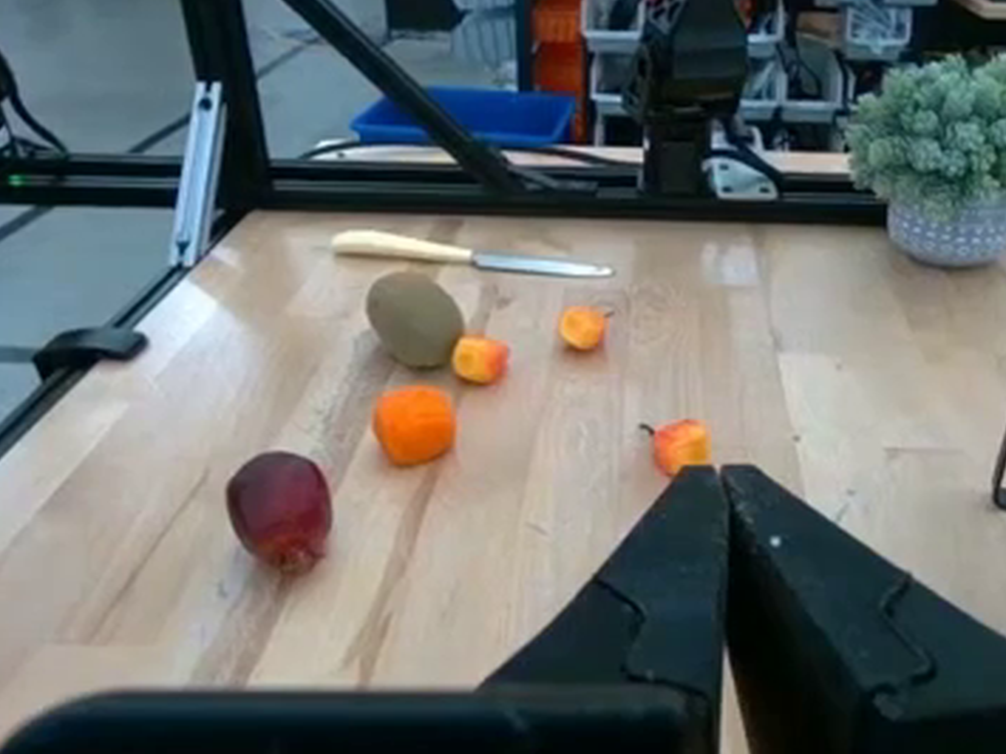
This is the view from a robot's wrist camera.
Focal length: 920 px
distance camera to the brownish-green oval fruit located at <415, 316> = 54 centimeters.
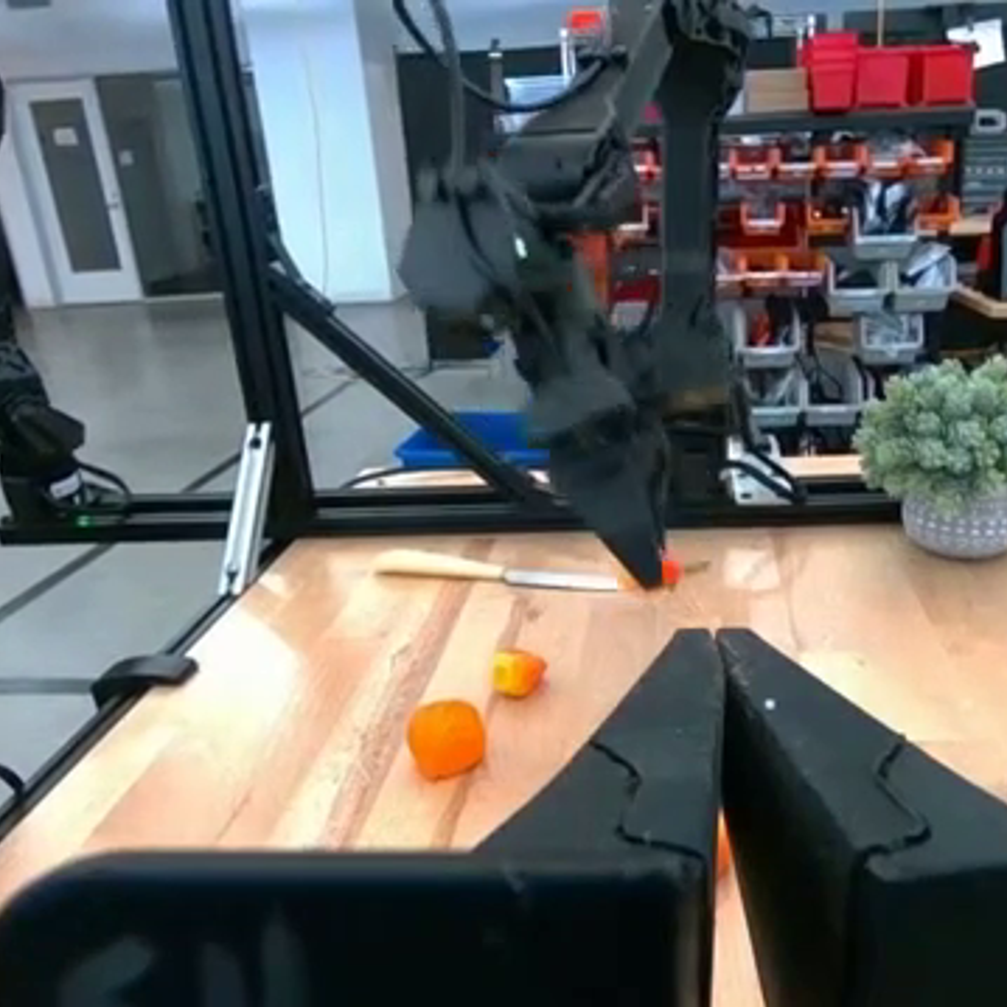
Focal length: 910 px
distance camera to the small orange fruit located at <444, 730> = 48 centimeters.
